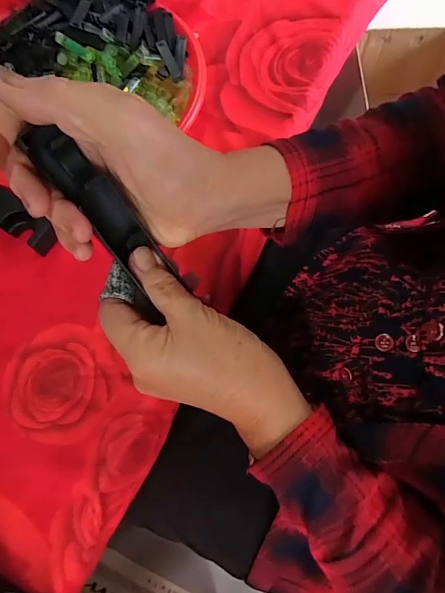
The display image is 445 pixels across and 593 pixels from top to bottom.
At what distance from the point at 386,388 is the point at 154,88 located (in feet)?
1.154

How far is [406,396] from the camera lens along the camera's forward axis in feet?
0.848

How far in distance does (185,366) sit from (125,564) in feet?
2.253

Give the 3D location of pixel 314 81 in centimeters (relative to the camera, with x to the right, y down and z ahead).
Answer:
(10.0, -23.4, 42.6)

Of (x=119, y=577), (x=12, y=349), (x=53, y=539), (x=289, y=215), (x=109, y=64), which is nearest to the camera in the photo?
(x=289, y=215)

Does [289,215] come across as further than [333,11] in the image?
No

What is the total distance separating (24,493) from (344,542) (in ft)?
0.804

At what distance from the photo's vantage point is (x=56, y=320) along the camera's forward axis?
1.142ft

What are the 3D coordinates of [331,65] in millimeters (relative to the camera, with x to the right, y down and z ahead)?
(122, -259, 440)

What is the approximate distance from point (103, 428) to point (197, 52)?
37.4 centimetres

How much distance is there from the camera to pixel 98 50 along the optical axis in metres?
0.388

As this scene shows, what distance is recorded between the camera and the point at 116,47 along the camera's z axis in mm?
384

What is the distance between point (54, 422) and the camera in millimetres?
322

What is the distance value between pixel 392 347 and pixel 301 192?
119mm

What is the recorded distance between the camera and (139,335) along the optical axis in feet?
0.724

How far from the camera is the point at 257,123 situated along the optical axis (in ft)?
1.326

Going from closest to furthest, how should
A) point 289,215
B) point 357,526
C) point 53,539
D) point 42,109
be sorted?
point 42,109
point 357,526
point 289,215
point 53,539

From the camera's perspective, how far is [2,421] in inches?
12.78

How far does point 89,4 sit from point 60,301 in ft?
1.012

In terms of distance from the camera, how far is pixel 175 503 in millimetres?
371

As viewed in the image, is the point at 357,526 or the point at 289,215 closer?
the point at 357,526

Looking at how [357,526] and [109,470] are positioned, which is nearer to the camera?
[357,526]

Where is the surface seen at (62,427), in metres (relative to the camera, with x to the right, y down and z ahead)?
(-0.130, 0.107, 0.321)
